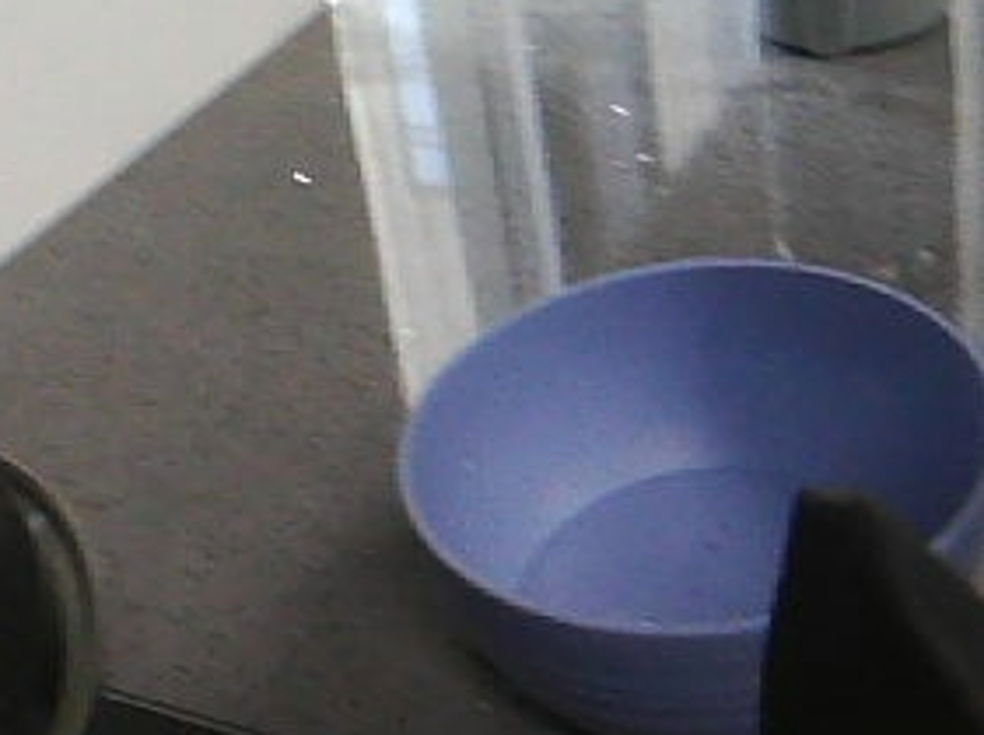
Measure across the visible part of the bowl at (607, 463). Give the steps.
Physical size ≈ 14.4 cm
Opposite edges: (477, 650), (913, 298)
Size in pixels = √((913 − 477)² + (650 − 298)²) = 560 px
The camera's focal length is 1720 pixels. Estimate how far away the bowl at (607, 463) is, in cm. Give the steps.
Distance = focal length × physical size / size in pixels = 1720 × 14.4 / 560 = 44.2 cm
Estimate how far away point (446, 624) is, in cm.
46.7
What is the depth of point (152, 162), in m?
0.753
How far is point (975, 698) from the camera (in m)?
0.085
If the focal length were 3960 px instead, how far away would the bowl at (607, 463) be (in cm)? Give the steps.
Distance = focal length × physical size / size in pixels = 3960 × 14.4 / 560 = 101.8 cm
